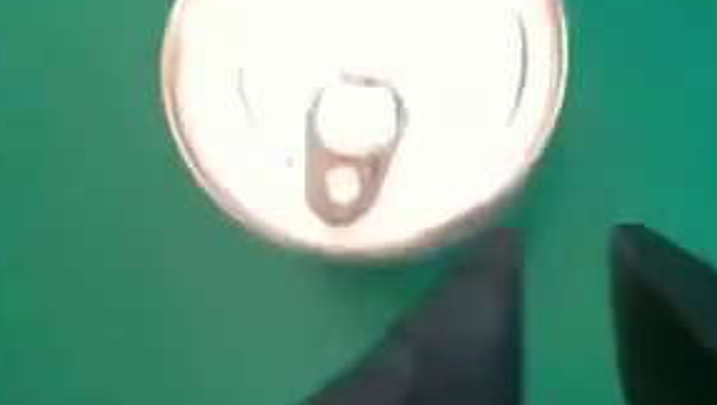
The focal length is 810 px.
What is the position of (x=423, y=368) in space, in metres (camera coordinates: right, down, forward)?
(0.006, 0.014, 0.068)

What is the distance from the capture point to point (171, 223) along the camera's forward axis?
0.750 ft

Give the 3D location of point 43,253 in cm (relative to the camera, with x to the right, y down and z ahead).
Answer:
(-8.2, 1.3, 23.5)

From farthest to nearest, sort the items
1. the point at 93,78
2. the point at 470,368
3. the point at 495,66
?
the point at 93,78
the point at 495,66
the point at 470,368

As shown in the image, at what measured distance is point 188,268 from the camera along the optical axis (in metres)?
0.225

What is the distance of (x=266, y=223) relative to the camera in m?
0.180

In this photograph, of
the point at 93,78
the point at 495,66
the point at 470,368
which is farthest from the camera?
the point at 93,78

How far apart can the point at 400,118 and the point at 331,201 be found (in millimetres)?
24

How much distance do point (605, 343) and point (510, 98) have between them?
6.8 centimetres

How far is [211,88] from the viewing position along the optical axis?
0.618 ft

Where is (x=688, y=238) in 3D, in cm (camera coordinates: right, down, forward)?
(8.5, 1.0, 19.9)

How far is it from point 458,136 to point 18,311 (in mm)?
129

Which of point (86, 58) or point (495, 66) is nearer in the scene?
point (495, 66)

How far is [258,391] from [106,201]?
6.7 centimetres

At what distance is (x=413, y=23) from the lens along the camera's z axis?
184 mm

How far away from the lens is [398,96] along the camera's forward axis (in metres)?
0.182

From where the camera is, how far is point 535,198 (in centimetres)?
21.0

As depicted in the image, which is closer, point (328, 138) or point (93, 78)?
point (328, 138)

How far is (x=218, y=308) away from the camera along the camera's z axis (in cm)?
22.1

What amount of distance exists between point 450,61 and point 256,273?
0.259 ft

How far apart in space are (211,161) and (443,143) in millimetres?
51

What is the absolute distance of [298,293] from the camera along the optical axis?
0.714 feet
